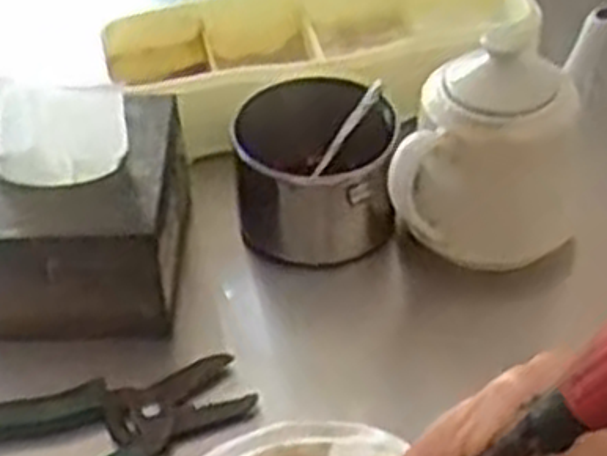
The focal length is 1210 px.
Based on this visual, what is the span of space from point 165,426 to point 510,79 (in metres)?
0.243

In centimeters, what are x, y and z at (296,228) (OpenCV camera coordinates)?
(-0.4, 0.0, 66.6)

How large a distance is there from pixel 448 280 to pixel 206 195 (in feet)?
0.502

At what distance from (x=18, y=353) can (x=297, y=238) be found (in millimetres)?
163

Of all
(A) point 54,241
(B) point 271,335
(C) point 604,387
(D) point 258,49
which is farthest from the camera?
(D) point 258,49

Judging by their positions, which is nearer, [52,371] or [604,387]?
[604,387]

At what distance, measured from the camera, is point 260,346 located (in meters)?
0.715

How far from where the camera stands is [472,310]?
699 millimetres

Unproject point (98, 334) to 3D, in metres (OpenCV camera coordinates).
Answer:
(-0.107, 0.056, 0.629)

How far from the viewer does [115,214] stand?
605 mm

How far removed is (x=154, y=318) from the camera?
631mm

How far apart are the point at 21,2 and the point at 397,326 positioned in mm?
1140

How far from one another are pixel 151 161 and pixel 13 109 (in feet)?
0.254

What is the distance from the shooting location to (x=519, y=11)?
0.768 metres

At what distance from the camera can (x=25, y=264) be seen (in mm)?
603

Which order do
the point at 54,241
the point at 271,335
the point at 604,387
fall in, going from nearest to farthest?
the point at 604,387 < the point at 54,241 < the point at 271,335

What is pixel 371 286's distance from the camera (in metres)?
0.703

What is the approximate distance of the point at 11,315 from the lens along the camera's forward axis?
62.0 cm

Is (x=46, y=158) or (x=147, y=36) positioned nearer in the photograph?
(x=46, y=158)

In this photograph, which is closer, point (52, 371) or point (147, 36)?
point (52, 371)

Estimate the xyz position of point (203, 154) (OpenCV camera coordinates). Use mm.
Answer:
(-60, -44, 725)

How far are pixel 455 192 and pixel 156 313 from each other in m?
0.169

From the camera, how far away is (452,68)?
0.630m
